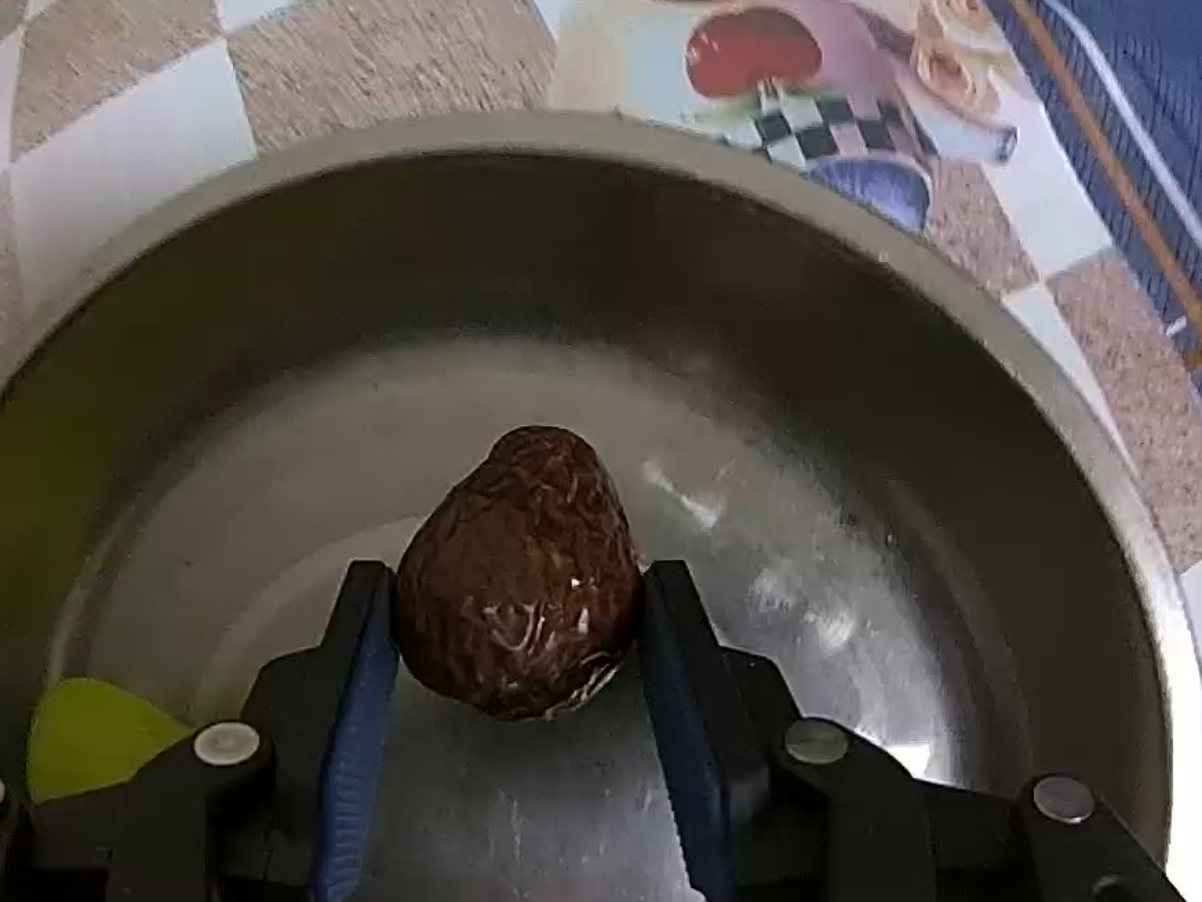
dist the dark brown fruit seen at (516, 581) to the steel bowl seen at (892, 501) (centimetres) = 6.4
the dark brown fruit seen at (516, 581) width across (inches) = 1.5
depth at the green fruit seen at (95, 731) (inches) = 4.6
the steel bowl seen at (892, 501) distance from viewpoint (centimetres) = 12.5
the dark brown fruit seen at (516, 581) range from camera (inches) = 4.2
